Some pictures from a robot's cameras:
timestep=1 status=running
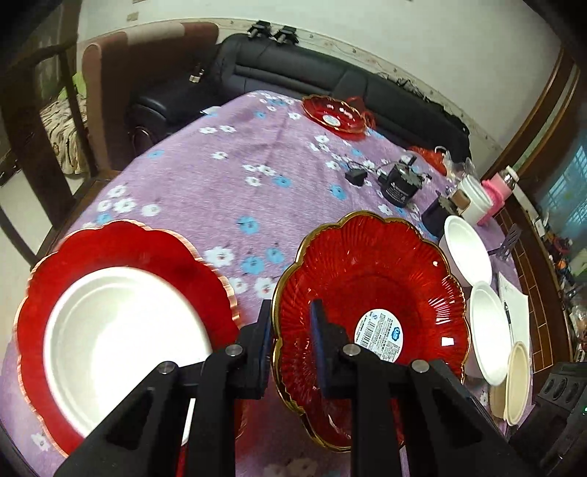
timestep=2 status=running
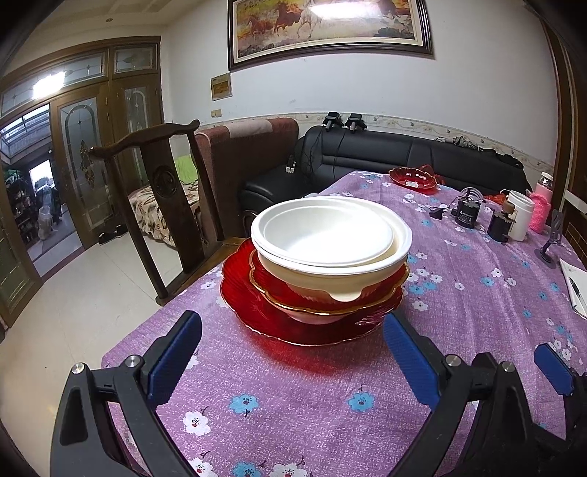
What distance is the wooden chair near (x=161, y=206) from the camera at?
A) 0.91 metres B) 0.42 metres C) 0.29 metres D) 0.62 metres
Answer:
D
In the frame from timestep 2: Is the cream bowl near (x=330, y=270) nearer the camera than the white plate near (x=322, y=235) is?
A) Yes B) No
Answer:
A
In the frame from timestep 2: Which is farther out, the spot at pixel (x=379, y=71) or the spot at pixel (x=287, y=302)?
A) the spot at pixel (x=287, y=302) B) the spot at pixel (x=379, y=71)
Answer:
B
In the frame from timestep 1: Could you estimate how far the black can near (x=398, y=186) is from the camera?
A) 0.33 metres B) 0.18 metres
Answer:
A
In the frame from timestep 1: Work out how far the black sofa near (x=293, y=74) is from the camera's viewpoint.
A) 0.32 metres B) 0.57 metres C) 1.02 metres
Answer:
C
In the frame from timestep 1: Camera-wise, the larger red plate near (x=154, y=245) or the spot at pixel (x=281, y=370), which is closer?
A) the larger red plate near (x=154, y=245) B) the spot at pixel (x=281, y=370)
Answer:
B
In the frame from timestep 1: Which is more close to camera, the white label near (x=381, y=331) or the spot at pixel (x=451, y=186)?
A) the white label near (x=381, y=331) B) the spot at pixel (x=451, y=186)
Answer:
A
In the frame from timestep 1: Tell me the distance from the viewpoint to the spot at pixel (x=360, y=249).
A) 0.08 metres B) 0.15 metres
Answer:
B
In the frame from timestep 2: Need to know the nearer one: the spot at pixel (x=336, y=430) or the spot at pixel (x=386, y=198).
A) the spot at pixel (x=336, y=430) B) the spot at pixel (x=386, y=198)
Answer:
A
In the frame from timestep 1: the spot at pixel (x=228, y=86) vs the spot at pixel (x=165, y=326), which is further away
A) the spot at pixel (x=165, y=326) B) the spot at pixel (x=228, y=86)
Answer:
B
